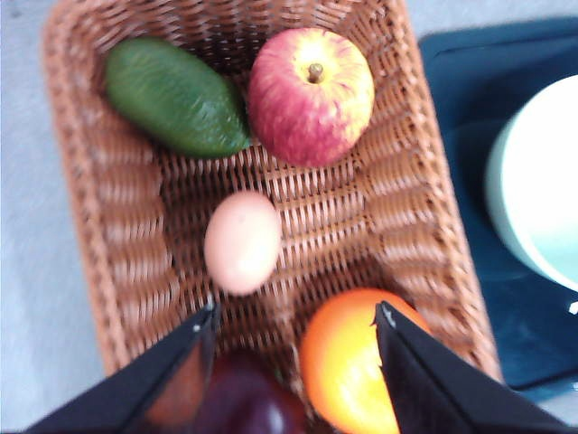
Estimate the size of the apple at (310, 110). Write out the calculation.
Real size ≈ 7.3 cm
Opposite edges: (310, 28), (310, 165)
Apparent size = 165 − 28 = 137 px
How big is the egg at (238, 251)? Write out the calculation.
Real size ≈ 5.9 cm
Opposite edges: (227, 291), (257, 192)
Apparent size = √((257 − 227)² + (291 − 192)²) = 103 px
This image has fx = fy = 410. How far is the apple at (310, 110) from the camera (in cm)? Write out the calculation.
Depth = focal length × real size ÷ apparent size = 410 × 7.3 ÷ 137 = 21.8 cm
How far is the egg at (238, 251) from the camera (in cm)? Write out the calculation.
Depth = focal length × real size ÷ apparent size = 410 × 5.9 ÷ 103 = 23.5 cm
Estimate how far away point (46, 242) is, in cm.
25.9
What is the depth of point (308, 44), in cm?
21.4
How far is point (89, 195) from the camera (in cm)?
20.3
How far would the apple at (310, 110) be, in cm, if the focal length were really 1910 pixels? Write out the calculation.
Depth = focal length × real size ÷ apparent size = 1910 × 7.3 ÷ 137 = 101.8 cm
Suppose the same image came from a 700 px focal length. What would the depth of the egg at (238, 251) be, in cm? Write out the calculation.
Depth = focal length × real size ÷ apparent size = 700 × 5.9 ÷ 103 = 40.1 cm
